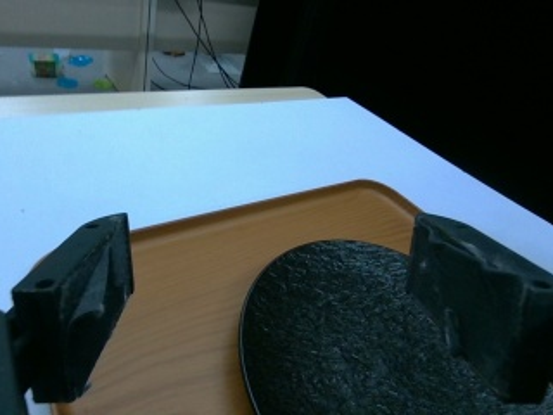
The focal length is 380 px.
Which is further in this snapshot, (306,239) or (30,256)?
(306,239)

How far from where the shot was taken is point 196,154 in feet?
1.405

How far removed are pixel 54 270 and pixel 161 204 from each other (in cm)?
28.6

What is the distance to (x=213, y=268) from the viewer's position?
29.1cm

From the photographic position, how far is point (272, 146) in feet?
1.606

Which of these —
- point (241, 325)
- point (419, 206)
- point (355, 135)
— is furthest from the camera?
point (355, 135)

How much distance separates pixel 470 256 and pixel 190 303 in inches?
8.43

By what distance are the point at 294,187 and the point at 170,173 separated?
0.138 m

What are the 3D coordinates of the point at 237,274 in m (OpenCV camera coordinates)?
(-0.031, 0.052, 0.294)

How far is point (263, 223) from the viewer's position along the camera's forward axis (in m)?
0.352

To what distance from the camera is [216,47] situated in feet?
4.603

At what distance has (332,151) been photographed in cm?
51.6

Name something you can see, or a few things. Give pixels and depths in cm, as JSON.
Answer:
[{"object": "plate", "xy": [341, 338], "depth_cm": 26.1}, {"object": "tray", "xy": [192, 286], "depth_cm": 27.3}]

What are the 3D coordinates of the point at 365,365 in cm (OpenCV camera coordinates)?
(5.7, 10.3, 25.0)

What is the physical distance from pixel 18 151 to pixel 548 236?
589mm

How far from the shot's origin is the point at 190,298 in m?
0.264

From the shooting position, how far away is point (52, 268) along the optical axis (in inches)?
2.66

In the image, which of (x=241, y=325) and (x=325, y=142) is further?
(x=325, y=142)
